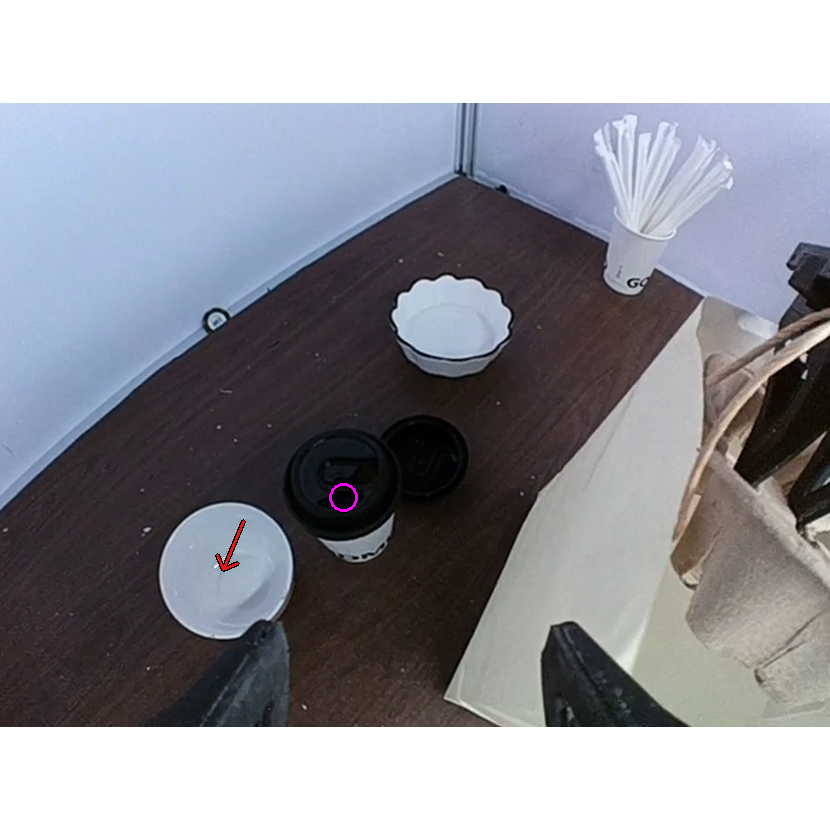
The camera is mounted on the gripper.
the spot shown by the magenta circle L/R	Left
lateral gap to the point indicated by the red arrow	0.17 m left
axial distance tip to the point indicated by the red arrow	0.23 m
